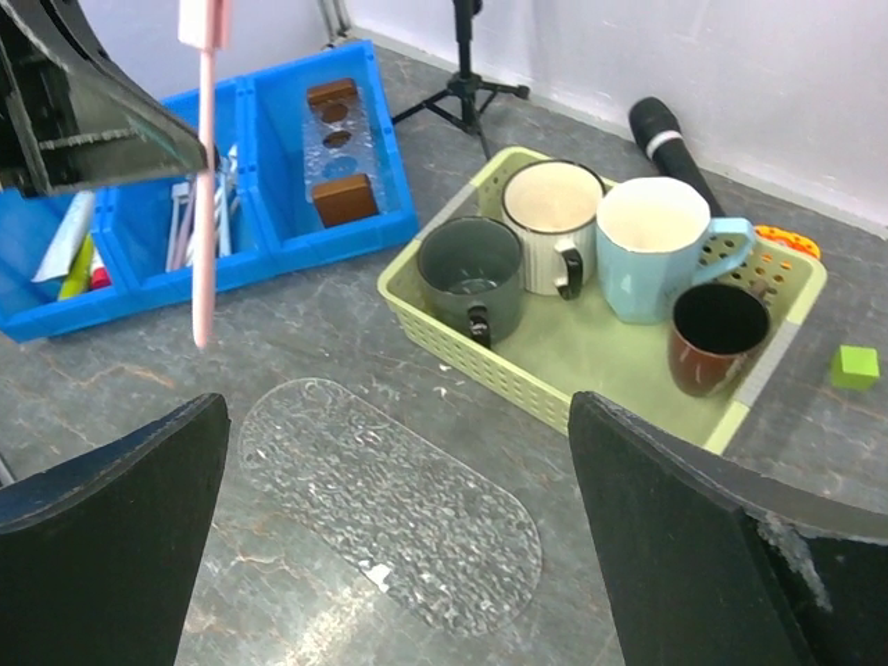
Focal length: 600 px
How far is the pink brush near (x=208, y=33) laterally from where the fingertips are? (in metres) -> left 0.084
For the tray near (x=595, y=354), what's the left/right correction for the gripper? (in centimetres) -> right 17.2
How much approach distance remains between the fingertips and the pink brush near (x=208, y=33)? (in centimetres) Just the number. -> 18.7
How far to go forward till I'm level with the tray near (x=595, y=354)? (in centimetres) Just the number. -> 24.1
